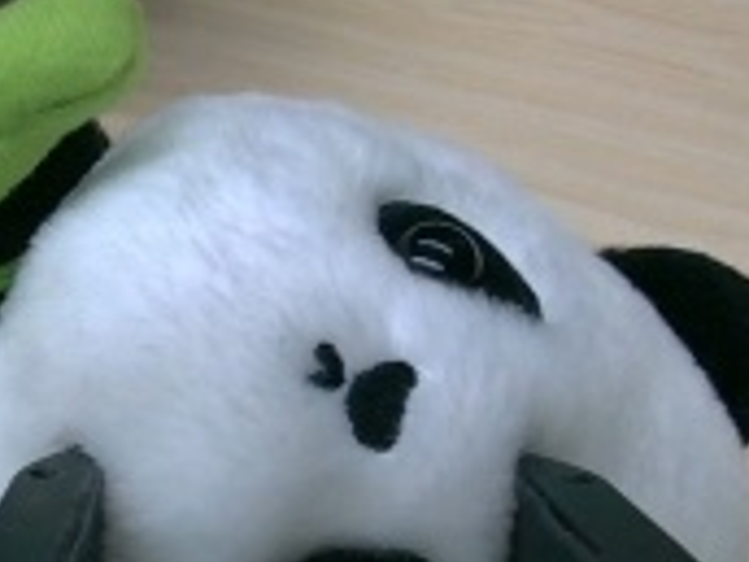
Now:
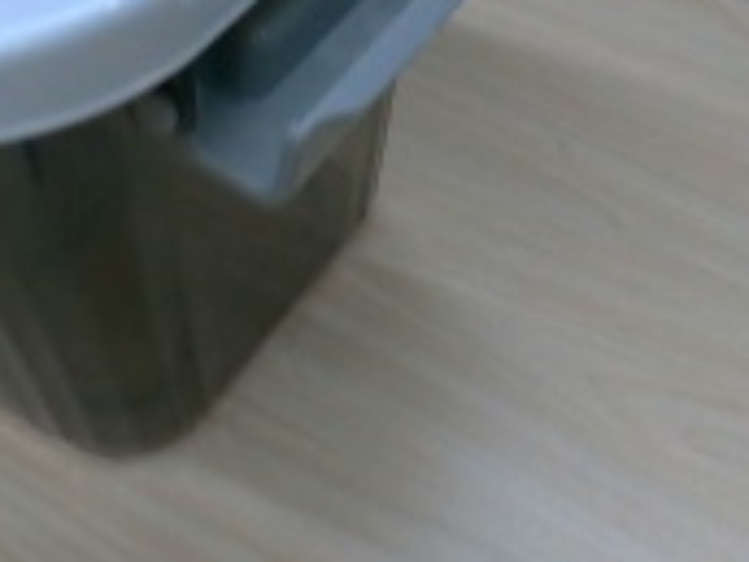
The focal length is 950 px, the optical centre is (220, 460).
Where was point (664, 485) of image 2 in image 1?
[438, 42]
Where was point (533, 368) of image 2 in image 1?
out of view
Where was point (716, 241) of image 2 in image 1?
out of view
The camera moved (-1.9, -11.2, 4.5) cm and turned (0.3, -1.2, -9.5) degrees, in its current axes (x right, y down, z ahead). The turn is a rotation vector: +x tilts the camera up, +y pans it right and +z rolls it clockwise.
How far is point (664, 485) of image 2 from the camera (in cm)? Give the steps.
Same point in image 1: (438, 42)
Lens distortion: small
Corrected for the turn = (438, 42) rotated by (-0.3, 1.2, 9.5) degrees = (524, 89)
Shift in y = 89 - 485 = -396 px
Pixels from centre = 89 - 460 = -371 px
Depth = (focal length · move down - pixels from centre · move ahead) / shift = (950 · (-11.2) - (-371) · 4.5) / (-396) = (-10640 - (-1669.5)) / (-396) = -8970.5 / (-396) = 22.7 cm
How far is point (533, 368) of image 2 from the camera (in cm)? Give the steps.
Same point in image 1: out of view, so can't triangulate
Estimated depth ≈ 24.5 cm
